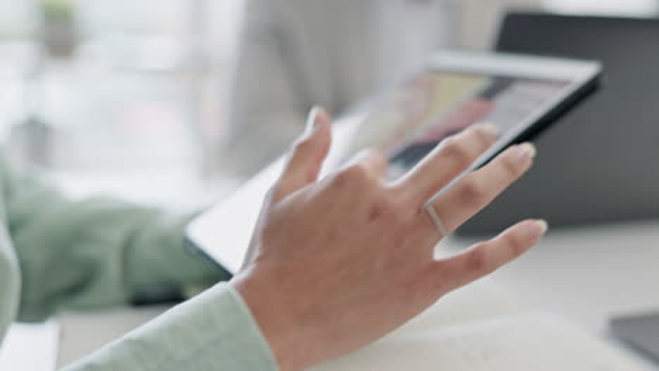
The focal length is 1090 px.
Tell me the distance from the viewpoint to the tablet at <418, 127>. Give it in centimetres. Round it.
Around 59 cm.

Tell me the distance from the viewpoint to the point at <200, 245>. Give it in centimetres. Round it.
Around 57 cm.

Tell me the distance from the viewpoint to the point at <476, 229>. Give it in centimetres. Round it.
Around 69 cm.

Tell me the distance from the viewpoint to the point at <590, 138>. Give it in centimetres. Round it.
Around 69 cm.

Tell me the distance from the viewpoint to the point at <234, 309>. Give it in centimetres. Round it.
Around 44 cm.

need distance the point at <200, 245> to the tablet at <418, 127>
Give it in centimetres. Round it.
Around 13 cm.

